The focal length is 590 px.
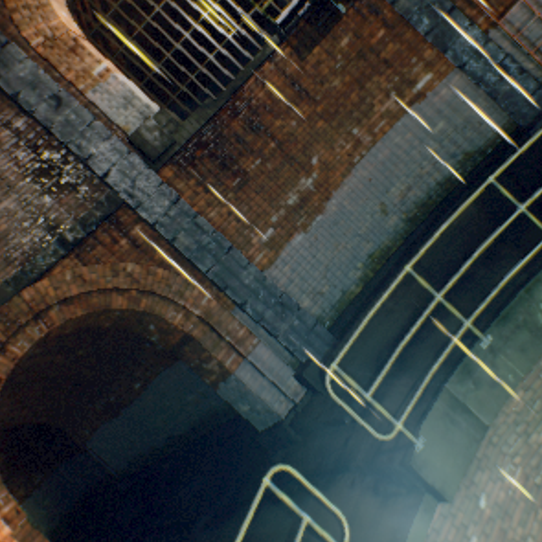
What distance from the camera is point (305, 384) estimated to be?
32.0 feet

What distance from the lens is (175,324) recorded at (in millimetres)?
9647

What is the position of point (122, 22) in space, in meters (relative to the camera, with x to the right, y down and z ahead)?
(-4.19, -7.06, 16.00)

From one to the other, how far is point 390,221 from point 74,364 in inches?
317

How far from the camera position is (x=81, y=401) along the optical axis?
16.2 meters

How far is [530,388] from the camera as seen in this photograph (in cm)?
734

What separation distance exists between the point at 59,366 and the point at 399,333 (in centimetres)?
847

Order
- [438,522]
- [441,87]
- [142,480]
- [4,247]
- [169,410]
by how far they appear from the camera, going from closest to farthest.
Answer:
[438,522] < [4,247] < [441,87] < [169,410] < [142,480]

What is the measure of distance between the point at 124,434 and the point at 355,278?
9066 millimetres

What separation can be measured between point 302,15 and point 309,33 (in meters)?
0.34

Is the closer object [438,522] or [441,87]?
[438,522]

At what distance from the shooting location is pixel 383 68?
9.71 m

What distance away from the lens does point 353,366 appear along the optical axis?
31.1ft

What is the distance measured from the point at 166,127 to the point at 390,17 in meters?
4.26

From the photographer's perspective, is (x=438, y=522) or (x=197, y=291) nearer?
(x=438, y=522)

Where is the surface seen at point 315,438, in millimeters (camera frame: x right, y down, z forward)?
(693, 2452, 9312)

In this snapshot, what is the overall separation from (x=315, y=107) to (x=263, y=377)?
466 cm

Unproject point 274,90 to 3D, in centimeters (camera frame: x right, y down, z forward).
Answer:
(8, -321, 1002)

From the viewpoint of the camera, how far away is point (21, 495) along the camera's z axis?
2158cm

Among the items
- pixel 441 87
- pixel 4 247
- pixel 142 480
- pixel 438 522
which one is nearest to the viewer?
pixel 438 522

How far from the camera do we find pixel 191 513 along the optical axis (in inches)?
496

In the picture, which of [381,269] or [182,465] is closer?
[381,269]

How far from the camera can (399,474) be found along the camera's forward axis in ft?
22.8
